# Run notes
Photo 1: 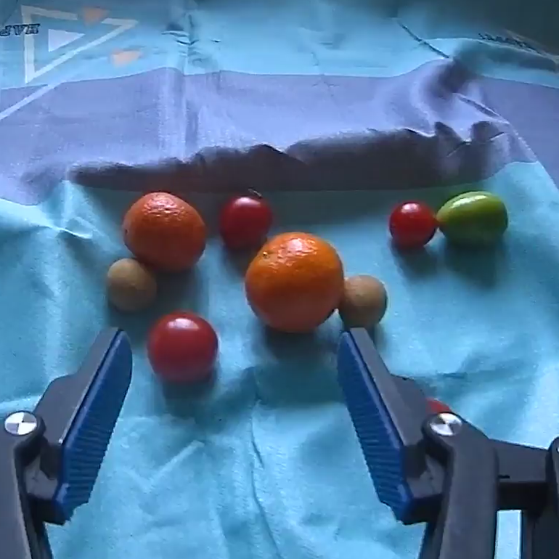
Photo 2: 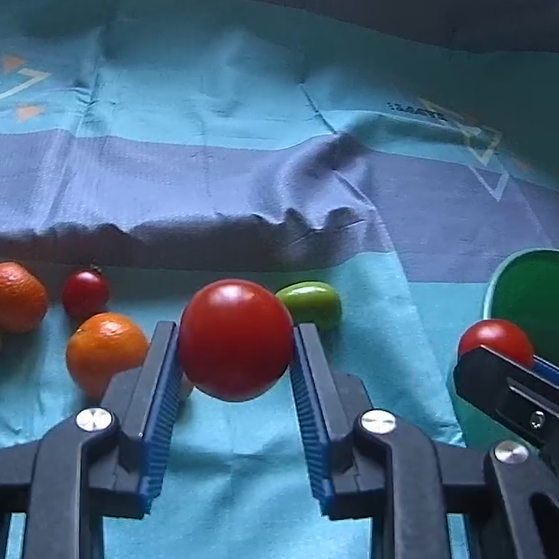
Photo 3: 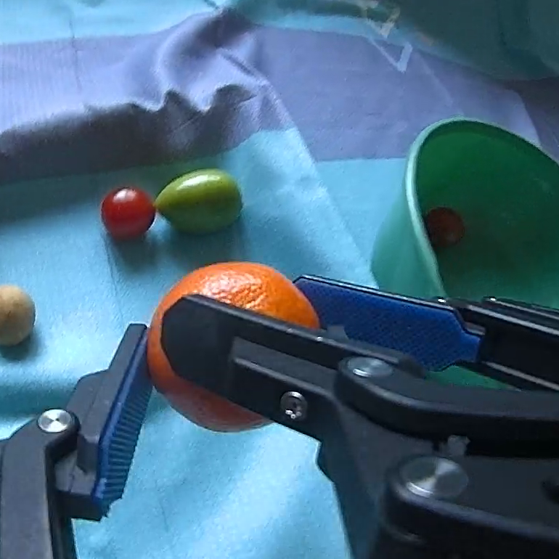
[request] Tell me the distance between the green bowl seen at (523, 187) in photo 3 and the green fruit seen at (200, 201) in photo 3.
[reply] They're about 230 mm apart.
